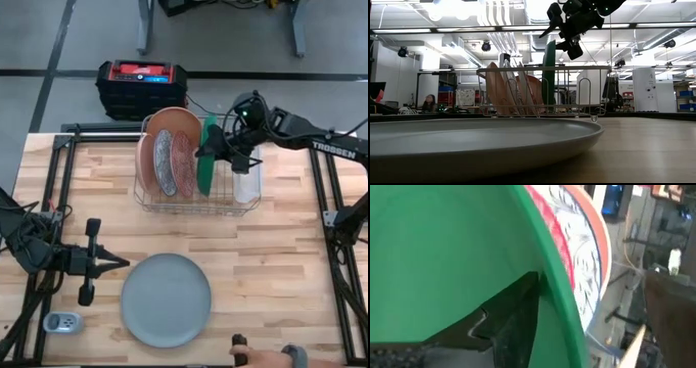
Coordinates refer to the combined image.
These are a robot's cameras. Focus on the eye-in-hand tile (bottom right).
**Question:** What about the dark green plate seen at (406, 212), within 5.2 centimeters of the jaw tips?
**Answer:** no

